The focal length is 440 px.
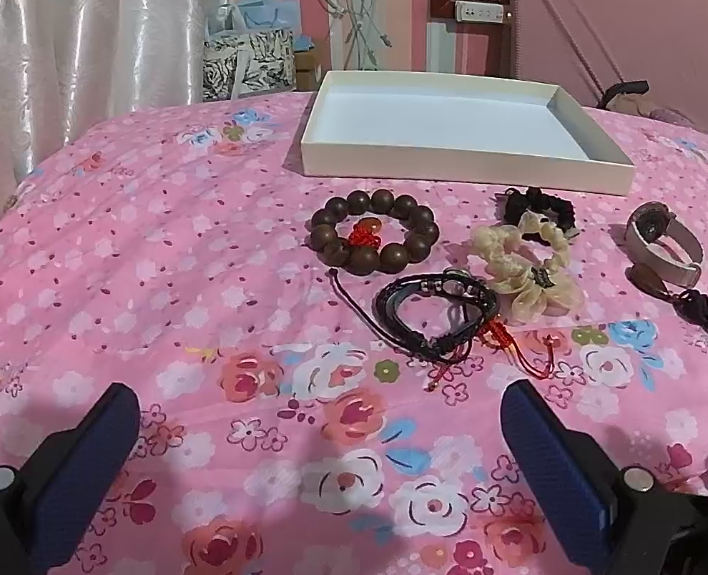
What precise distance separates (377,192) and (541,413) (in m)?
0.278

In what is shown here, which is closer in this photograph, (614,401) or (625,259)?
(614,401)

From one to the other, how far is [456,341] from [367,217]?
0.149m

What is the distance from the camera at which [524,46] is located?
103.8 cm

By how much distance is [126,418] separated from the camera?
94mm

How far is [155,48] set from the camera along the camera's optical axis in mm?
612

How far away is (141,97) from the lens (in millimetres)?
646

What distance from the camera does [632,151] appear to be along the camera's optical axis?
447 mm

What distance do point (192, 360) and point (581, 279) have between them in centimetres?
26.6

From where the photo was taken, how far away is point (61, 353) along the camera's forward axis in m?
0.223

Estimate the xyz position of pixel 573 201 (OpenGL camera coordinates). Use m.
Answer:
(0.207, 0.077, -0.373)

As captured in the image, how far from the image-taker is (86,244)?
0.306 m

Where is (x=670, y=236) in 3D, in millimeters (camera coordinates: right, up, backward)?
(281, 40, -315)

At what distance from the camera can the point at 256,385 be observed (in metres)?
0.229

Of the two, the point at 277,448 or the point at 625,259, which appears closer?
the point at 277,448

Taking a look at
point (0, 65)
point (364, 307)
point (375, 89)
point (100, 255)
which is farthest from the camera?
point (375, 89)

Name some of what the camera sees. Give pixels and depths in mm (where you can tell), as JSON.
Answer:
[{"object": "bracelets", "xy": [374, 240]}, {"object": "tray", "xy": [461, 165], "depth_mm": 377}]

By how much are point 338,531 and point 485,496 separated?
0.067 meters
